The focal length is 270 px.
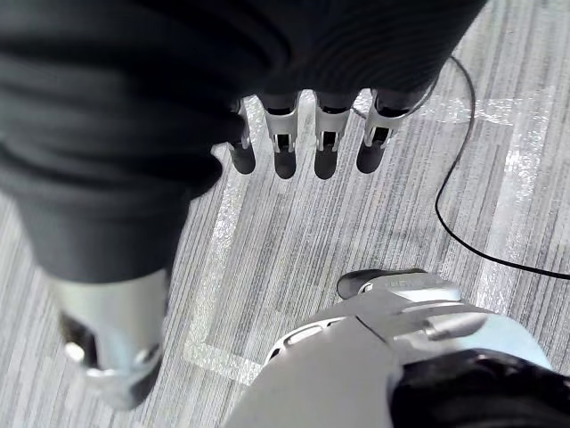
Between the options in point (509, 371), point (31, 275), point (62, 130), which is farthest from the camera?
point (31, 275)

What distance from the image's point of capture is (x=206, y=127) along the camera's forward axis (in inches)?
2.49

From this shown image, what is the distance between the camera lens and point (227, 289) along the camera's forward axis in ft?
2.160

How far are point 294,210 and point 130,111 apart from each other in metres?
0.589

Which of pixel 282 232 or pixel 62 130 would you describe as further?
pixel 282 232

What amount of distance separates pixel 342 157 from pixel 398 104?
0.530 metres

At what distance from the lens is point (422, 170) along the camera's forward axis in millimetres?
584

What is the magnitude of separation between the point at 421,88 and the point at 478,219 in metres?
0.573

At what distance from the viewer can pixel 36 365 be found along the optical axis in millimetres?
776

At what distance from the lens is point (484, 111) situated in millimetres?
565

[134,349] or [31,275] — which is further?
[31,275]

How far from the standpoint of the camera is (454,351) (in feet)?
0.482

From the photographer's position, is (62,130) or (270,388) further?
(270,388)

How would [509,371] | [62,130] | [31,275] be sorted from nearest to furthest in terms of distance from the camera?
1. [62,130]
2. [509,371]
3. [31,275]

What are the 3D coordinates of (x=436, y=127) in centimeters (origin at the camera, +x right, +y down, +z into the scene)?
(34.6, -21.0, 58.7)

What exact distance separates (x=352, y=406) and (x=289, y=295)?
51.7 centimetres

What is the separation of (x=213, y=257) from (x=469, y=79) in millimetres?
709

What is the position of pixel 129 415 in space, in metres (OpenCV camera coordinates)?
(-0.379, 0.486, 0.680)

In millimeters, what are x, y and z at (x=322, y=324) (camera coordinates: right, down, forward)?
(35, 79, 213)

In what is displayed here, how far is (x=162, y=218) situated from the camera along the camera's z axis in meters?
0.062

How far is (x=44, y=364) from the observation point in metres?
0.770

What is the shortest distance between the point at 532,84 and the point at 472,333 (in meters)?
0.656

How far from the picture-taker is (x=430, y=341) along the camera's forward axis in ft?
0.547
